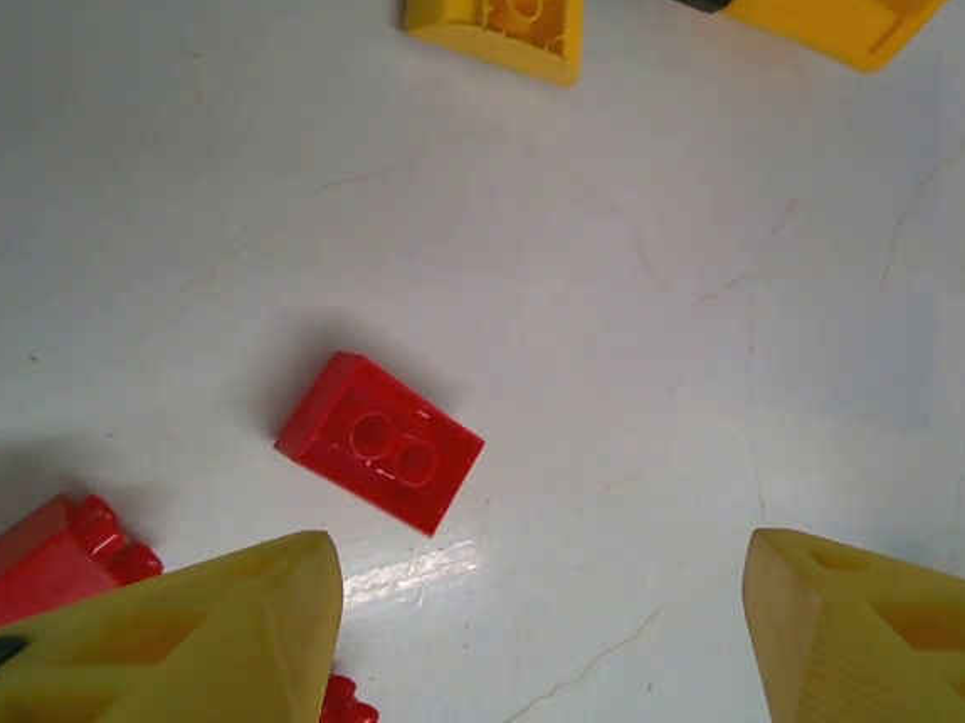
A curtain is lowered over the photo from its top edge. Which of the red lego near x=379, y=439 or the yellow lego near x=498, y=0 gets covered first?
the yellow lego
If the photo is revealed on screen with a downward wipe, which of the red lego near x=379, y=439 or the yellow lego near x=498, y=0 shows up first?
the yellow lego
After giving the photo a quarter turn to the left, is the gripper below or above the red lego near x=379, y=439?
above
